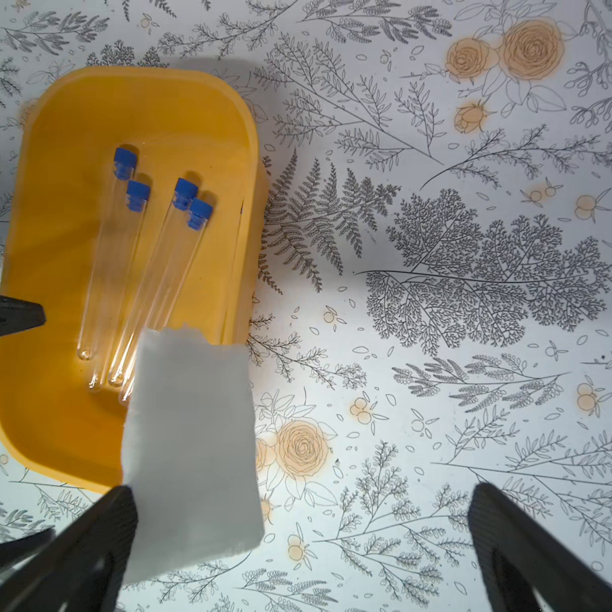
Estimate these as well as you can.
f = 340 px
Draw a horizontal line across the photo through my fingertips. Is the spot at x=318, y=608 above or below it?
Below
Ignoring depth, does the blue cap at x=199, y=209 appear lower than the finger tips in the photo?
No
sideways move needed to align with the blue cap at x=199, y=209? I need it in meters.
0.077 meters left
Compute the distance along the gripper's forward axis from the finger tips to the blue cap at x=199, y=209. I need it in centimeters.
Approx. 20.1 centimeters
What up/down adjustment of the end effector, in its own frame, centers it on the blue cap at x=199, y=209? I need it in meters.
0.035 meters up
